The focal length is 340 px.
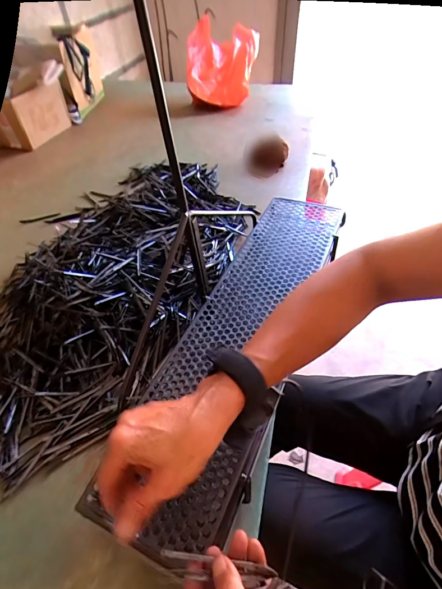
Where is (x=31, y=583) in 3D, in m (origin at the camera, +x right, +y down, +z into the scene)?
(-0.203, 0.310, 0.362)

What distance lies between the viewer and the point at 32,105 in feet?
3.228

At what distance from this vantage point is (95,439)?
45.8cm

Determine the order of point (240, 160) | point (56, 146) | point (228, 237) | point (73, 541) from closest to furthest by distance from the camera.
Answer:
point (73, 541)
point (228, 237)
point (240, 160)
point (56, 146)

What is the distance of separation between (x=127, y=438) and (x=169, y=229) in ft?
1.516

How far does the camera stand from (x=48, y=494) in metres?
0.423

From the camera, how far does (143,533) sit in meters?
0.316

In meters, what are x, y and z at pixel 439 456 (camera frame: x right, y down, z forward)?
(0.245, 0.182, 0.379)

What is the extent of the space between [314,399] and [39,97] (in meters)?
1.107

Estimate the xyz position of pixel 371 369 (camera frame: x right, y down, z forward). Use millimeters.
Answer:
(510, 256, 1148)

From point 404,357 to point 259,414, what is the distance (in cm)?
99.3

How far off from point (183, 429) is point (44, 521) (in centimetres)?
28.5

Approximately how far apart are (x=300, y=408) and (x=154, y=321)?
0.864 feet

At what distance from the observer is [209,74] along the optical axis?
107.2cm

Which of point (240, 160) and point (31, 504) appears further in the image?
point (240, 160)

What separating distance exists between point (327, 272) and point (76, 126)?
3.780 ft

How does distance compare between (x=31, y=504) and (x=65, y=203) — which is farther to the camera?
(x=65, y=203)

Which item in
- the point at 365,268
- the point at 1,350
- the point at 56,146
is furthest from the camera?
the point at 56,146

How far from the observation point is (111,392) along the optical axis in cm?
48.5

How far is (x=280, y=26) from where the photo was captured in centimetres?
119.3

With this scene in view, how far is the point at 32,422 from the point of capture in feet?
1.527

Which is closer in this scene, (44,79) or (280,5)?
(44,79)

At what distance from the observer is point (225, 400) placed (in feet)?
0.899
